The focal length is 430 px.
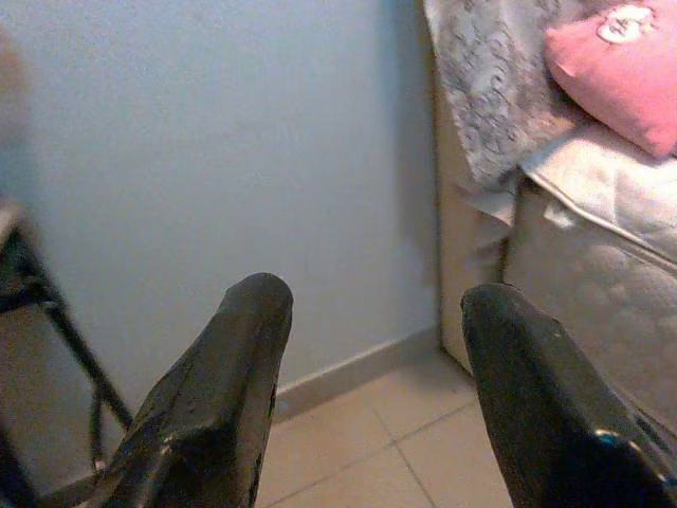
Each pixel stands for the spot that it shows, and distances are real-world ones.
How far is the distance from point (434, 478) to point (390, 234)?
480mm

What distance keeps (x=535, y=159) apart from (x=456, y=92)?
15.8 cm

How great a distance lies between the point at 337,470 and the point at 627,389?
546 millimetres

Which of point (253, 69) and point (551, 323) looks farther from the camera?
point (253, 69)

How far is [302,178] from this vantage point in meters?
0.742

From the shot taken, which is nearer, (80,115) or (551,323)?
(551,323)

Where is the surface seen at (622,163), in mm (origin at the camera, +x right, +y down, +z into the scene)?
(373, -123, 569)

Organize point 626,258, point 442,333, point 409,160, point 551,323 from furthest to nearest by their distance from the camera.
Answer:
1. point 442,333
2. point 409,160
3. point 626,258
4. point 551,323

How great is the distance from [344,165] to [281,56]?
0.681 ft

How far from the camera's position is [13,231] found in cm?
55.6

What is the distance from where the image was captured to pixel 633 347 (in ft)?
1.851

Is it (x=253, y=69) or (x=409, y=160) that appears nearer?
(x=253, y=69)

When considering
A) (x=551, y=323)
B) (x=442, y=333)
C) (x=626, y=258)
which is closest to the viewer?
(x=551, y=323)

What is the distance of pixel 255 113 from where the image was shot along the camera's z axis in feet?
2.177

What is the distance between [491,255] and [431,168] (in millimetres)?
203

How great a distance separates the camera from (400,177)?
817 millimetres

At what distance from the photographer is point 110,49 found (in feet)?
1.828

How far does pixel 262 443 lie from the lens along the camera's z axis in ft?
0.255

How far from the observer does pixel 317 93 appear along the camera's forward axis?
0.687m

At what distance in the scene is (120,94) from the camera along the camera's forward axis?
0.582 m

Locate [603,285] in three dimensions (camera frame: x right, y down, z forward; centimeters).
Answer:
(35.3, 3.9, 57.8)

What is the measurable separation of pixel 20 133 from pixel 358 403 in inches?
31.64

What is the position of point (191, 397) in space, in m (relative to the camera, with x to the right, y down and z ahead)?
(-0.022, 0.020, 0.062)
